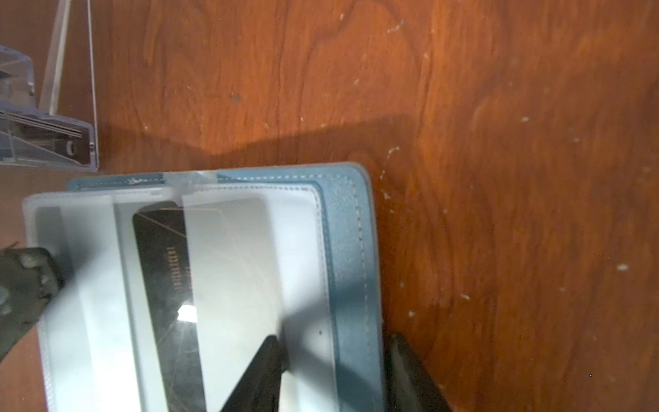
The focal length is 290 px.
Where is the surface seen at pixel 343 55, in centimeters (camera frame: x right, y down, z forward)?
(0.5, -4.7, 9.3)

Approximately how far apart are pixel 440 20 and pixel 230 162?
8.8 cm

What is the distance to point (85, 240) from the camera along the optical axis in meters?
0.114

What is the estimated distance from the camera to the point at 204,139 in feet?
0.396

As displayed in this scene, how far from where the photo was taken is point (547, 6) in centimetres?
7.0

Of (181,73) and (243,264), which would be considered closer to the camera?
(243,264)

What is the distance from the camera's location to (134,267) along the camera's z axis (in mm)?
111

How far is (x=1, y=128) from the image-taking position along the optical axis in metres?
0.121

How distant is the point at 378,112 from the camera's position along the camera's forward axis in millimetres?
91

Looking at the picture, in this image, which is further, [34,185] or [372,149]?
[34,185]

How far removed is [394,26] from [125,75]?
12.6 centimetres

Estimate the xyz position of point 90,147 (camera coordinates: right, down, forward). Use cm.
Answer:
(-12.1, -2.8, 14.8)

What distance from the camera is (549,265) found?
7.9 centimetres

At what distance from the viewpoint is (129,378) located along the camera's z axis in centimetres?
11.9

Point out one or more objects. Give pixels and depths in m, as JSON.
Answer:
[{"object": "black credit card", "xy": [165, 290], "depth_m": 0.109}]

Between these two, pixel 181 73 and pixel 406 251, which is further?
pixel 181 73

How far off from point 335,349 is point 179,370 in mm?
64

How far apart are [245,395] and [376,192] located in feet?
0.204
